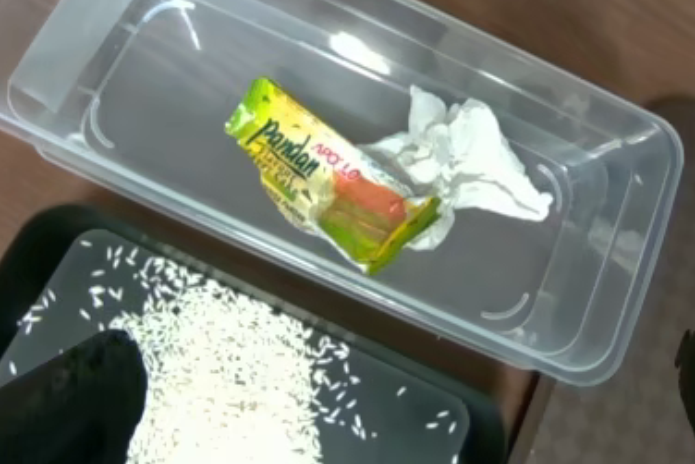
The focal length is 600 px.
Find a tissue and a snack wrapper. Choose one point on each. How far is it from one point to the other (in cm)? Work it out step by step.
Tissue: at (453, 156), depth ≈ 33.9 cm
Snack wrapper: at (339, 198), depth ≈ 33.6 cm
Difference in the image plane ≈ 6.8 cm
Depth difference = 33.9 - 33.6 = 0.3 cm
Distance = √(difference in the image plane² + depth difference²) = √(6.8² + 0.3²) = 6.8 cm
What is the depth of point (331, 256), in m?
0.348
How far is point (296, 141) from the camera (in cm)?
34.7
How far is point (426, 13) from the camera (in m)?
0.291
